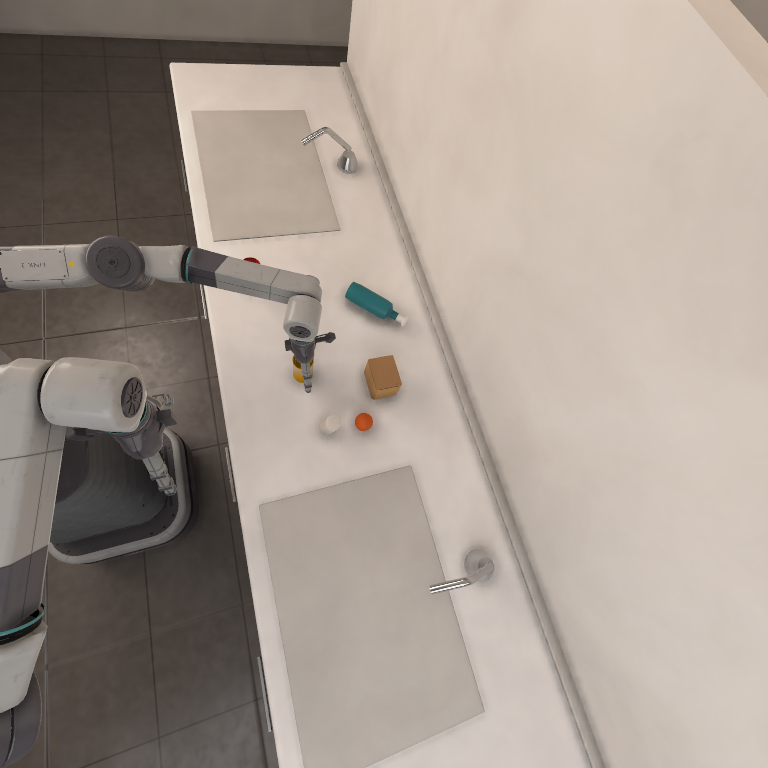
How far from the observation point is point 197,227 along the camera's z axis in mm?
1296

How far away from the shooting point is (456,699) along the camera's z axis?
0.94m

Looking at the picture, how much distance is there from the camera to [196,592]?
167.0 centimetres

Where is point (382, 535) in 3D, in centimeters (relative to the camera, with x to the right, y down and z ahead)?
(-0.4, 39.6, 104.8)

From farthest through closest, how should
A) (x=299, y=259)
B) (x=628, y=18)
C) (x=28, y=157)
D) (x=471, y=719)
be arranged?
(x=28, y=157), (x=299, y=259), (x=471, y=719), (x=628, y=18)

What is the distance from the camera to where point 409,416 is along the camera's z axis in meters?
1.19

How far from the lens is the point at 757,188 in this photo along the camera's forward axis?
463 millimetres

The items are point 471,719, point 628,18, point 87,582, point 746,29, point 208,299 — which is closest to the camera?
point 746,29

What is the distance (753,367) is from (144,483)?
1.57 meters

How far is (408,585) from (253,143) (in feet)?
5.11

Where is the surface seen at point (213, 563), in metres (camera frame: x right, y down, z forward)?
(-0.732, 0.770, 1.719)

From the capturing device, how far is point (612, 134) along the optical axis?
24.45 inches

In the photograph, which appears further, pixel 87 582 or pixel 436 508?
pixel 87 582

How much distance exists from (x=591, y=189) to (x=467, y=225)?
0.42 metres

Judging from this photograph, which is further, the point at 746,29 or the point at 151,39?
the point at 151,39

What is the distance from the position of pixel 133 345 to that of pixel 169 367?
0.21 metres

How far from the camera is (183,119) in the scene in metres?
1.45

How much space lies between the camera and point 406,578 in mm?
1020

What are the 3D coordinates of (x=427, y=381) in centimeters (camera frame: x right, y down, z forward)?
(13.5, -0.8, 124.5)

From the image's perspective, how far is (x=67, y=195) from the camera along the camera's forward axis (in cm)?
224.4

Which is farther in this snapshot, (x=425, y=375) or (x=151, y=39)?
(x=151, y=39)

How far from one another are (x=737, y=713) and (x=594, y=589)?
27.3 centimetres

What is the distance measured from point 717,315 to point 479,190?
0.63m
